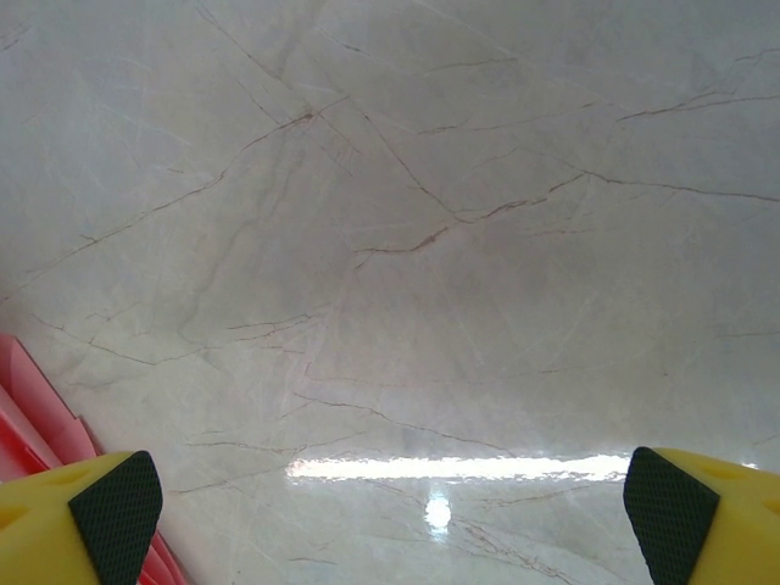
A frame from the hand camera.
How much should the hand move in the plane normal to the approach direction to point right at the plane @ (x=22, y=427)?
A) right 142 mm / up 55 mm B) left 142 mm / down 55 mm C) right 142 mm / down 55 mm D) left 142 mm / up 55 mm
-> B
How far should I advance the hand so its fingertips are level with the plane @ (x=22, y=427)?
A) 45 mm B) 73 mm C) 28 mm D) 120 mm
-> B
